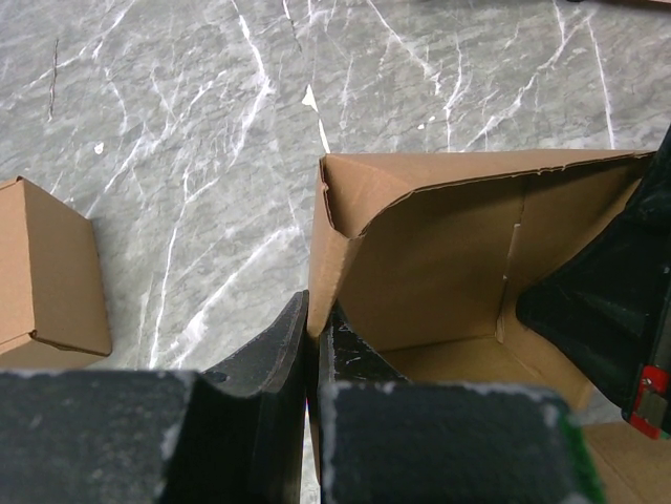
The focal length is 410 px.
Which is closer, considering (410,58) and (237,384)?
(237,384)

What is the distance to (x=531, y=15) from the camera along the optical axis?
0.319 metres

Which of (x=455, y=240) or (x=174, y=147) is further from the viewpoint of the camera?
(x=174, y=147)

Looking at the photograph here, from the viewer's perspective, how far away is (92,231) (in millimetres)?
302

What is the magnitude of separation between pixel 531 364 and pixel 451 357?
0.037 meters

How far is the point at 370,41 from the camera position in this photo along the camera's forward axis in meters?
0.334

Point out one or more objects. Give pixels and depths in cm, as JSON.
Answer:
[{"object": "cube", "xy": [42, 268], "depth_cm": 23.3}, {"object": "open carton", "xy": [451, 264], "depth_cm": 18.3}]

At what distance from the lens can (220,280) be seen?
27.3 cm

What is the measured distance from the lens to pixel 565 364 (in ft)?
0.575

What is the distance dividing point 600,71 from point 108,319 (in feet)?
1.261

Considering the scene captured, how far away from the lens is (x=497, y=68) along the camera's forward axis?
0.999ft

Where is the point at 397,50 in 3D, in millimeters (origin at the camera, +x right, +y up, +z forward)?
(51, 162, 326)

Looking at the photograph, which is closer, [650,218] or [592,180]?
[650,218]

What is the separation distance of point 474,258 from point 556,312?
40 millimetres

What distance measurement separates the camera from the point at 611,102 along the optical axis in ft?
0.918

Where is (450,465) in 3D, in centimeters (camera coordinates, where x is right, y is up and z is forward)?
(0.8, -1.5, 3.0)

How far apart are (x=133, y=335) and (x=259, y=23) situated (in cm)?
28.2

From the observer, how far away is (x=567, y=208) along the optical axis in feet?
0.535
